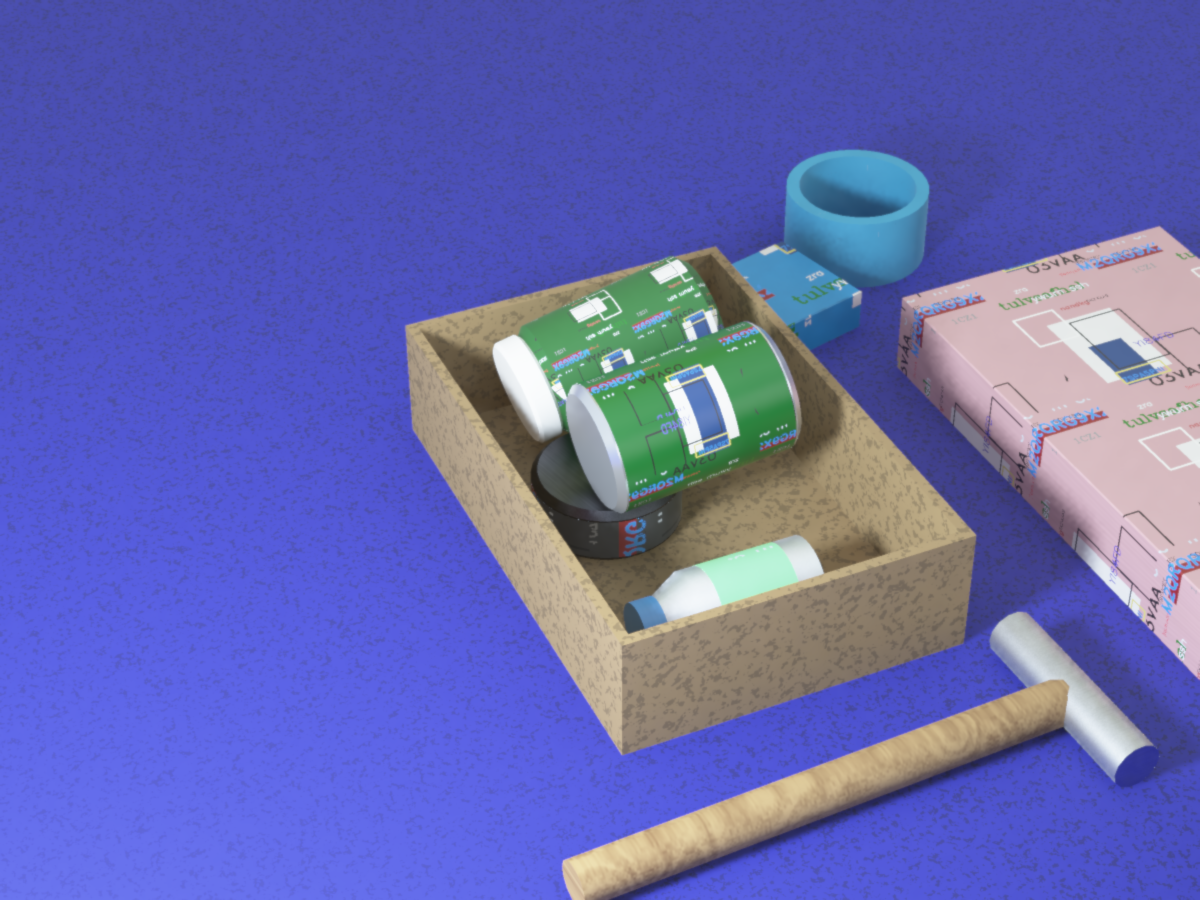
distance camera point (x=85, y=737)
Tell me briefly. That's 1.20 meters.
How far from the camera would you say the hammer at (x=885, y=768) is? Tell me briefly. The camera is 1.15 meters from the hammer at (x=885, y=768).
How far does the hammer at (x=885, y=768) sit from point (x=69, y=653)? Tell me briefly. Roughly 0.44 meters.
